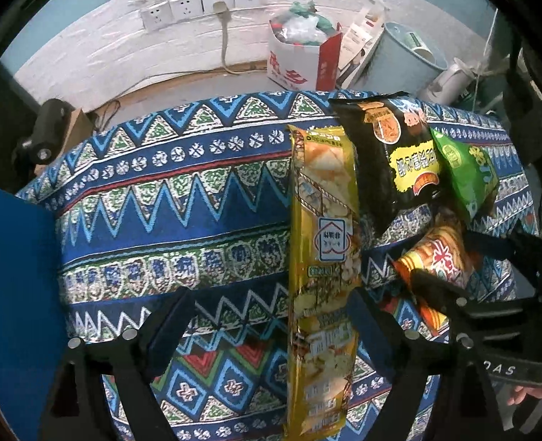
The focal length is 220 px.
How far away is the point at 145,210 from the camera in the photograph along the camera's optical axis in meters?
0.130

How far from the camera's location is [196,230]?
0.444 ft

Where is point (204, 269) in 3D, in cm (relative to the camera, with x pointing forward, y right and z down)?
(13.1, -4.1, 3.1)

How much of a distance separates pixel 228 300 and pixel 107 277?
0.085 m

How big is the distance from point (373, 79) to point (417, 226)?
0.648 m

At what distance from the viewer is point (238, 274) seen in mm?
134

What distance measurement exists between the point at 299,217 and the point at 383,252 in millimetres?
87

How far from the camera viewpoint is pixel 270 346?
0.127 metres

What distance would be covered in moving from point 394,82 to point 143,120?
700 mm

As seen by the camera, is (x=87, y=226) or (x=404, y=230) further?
(x=404, y=230)

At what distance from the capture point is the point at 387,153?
0.127 m

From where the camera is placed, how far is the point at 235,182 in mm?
144

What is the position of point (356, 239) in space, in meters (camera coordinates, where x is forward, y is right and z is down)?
(0.110, 0.045, 0.010)

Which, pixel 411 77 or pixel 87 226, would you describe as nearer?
pixel 87 226

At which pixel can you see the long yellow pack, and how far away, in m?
(322,259), 0.105 m

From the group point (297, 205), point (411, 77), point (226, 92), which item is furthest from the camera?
point (226, 92)

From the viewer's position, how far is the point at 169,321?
0.077 m

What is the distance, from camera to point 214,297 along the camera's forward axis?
128 mm
